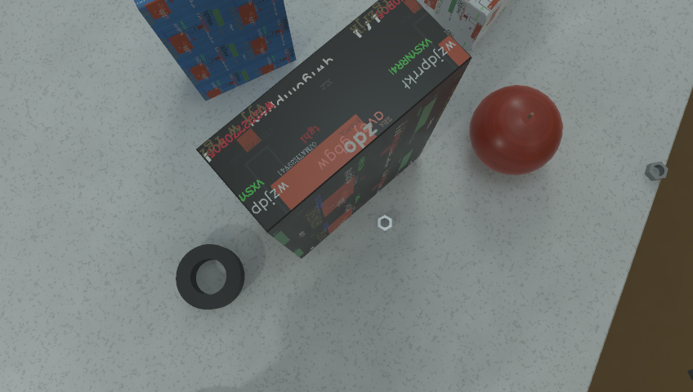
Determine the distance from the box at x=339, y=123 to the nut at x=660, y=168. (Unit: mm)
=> 375 mm.
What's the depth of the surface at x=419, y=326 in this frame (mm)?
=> 501 mm.
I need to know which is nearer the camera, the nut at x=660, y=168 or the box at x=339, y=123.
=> The box.
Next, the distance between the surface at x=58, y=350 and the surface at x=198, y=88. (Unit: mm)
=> 269 mm.
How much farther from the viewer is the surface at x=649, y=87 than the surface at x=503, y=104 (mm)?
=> 74 mm.
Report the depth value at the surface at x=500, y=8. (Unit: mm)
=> 521 mm.
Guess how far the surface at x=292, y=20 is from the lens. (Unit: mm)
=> 553 mm.
